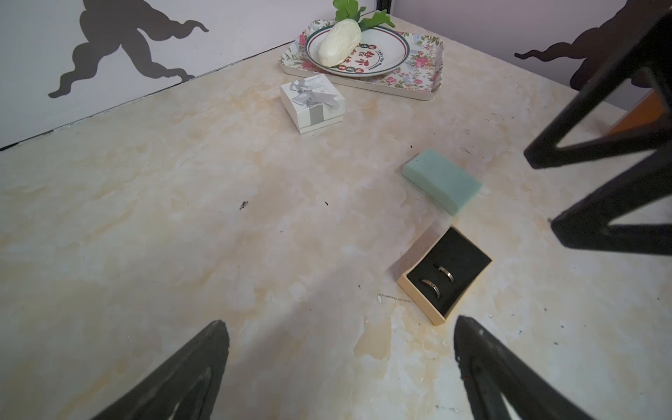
Does the gap between the lens and pixel (292,304) exceed 50 centimeters?
(A) No (B) Yes
Answer: A
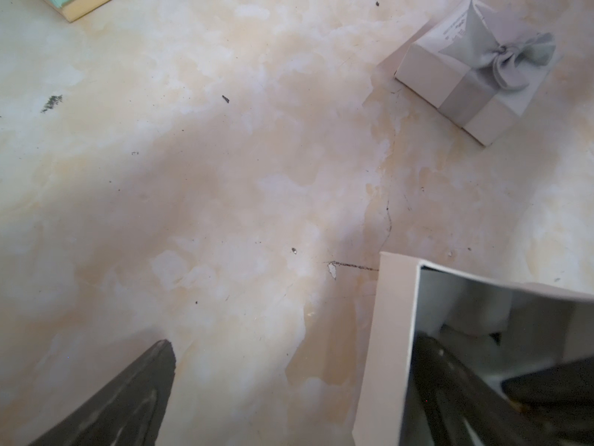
Does the gap between the lens and pixel (319,207) exceed 5.5 centimeters?
(A) No (B) Yes
Answer: B
